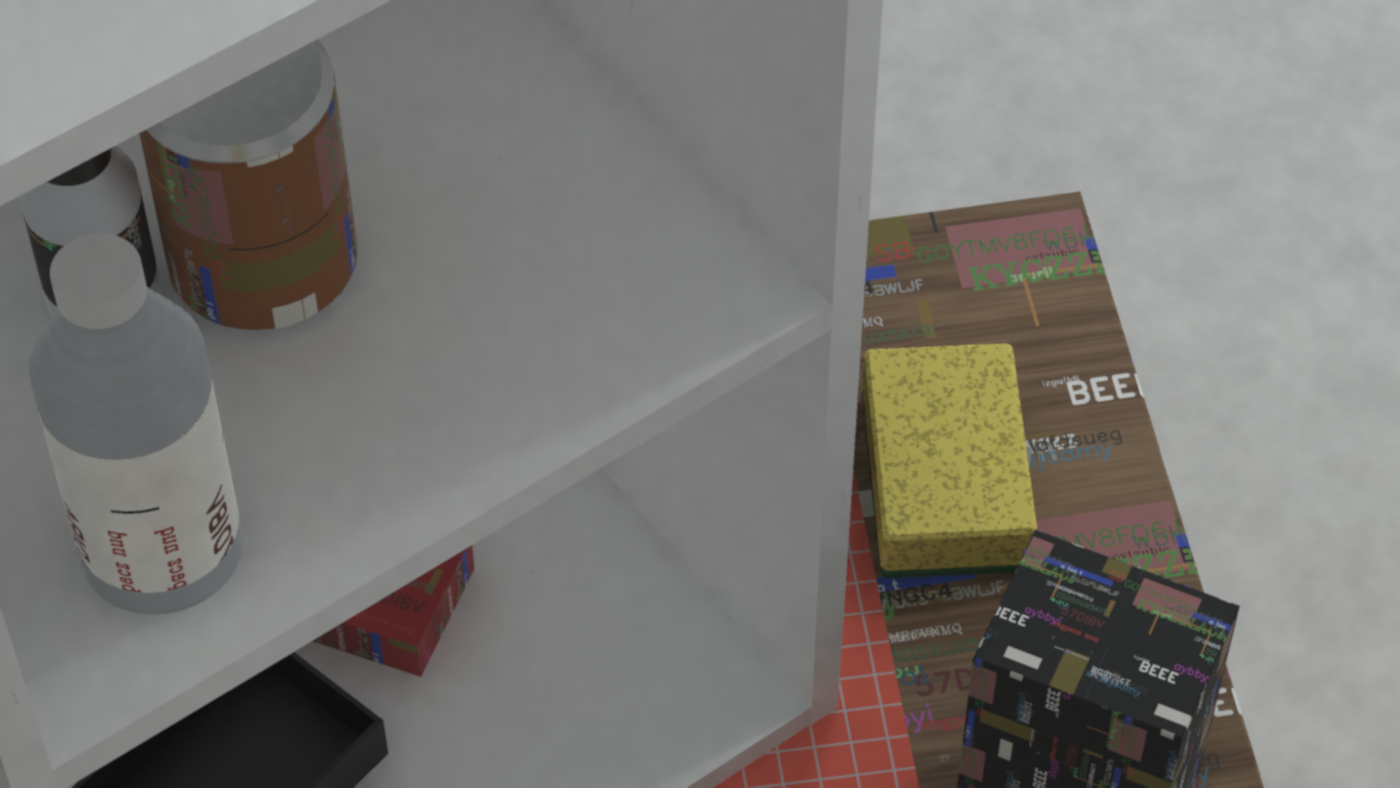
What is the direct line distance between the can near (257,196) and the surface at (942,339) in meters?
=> 0.55 meters.
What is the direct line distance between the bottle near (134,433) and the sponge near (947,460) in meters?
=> 0.57 meters.
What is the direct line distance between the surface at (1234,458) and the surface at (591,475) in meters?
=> 1.21 meters.
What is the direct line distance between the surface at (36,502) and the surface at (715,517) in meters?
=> 0.38 meters.
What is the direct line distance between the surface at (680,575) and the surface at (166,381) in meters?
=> 0.50 meters.
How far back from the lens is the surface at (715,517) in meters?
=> 1.54 meters.
